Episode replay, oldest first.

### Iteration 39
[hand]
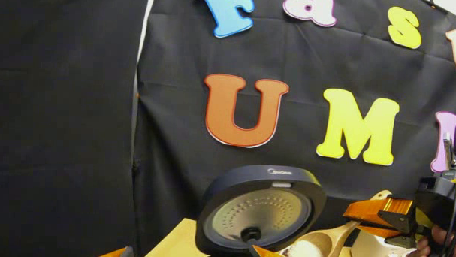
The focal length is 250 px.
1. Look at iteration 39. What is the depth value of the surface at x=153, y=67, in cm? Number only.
92.0

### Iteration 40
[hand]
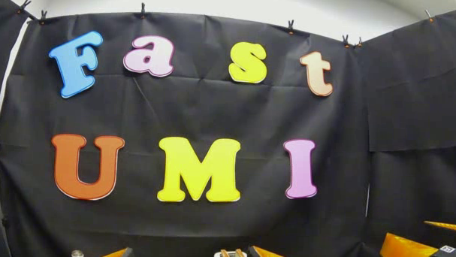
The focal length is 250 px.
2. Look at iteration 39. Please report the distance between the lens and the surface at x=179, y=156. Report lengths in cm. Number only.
91.0
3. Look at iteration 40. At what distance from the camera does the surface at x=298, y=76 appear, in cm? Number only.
109.2
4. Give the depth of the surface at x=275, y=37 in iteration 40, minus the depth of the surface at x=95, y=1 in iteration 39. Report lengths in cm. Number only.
52.5
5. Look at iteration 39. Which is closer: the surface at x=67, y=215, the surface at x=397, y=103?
surface at x=67, y=215
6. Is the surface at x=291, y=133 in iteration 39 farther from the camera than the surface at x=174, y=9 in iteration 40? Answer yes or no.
No.
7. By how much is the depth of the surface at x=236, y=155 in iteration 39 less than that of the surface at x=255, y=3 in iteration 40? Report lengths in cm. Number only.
34.4
